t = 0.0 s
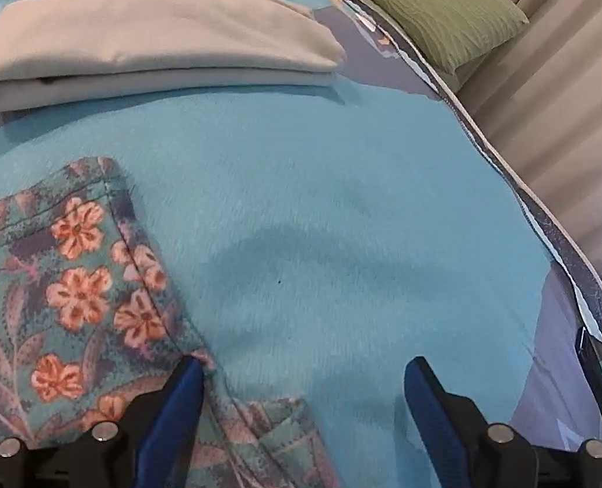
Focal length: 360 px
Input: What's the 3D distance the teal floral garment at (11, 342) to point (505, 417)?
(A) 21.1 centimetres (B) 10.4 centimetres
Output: A
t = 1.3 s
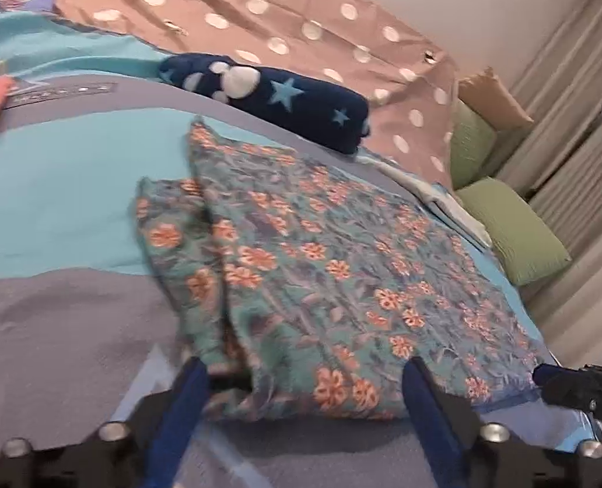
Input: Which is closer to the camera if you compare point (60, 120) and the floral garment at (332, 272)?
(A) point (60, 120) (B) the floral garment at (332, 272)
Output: B
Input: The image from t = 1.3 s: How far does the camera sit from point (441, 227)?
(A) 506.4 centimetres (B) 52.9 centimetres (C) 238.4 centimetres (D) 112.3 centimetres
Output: B
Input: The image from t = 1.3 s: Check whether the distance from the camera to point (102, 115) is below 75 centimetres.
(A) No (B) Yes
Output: B
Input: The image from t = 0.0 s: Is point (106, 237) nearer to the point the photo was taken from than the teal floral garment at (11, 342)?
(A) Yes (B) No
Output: B
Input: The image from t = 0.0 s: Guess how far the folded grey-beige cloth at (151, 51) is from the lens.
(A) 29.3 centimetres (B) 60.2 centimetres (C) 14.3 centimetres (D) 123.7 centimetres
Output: C
